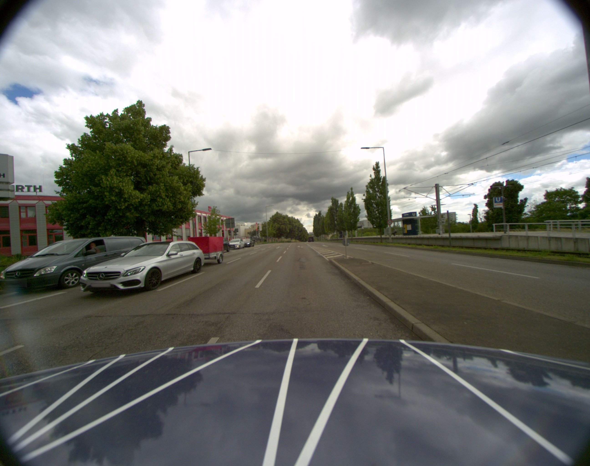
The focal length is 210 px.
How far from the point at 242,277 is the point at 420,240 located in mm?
26114

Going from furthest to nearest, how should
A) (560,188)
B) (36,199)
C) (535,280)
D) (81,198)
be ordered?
(560,188) > (36,199) > (81,198) > (535,280)

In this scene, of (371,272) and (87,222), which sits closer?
(371,272)

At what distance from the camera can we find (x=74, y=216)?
12.5 meters

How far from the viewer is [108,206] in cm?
1326

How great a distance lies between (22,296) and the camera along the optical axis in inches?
285

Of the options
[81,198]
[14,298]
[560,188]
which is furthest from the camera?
[560,188]

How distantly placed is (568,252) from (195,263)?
21560 mm

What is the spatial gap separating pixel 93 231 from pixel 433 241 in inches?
1231

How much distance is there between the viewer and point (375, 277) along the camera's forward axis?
6995mm

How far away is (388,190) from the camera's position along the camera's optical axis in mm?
26338

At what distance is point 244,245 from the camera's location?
31030mm

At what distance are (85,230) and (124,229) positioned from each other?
365cm

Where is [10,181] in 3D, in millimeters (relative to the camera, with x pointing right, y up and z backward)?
(-21358, 3994, -15472)

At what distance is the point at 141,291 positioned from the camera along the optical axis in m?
5.89

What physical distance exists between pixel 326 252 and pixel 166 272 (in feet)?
42.1

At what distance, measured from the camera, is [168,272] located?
7066mm

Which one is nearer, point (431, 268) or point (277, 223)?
point (431, 268)

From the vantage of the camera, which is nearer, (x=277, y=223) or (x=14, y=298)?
(x=14, y=298)

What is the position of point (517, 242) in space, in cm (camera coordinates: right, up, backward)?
(1671, -57, -1566)

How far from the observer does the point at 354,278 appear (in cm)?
697

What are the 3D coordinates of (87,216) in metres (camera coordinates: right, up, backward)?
(-13.16, 1.19, -13.08)

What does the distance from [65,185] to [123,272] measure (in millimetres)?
15433
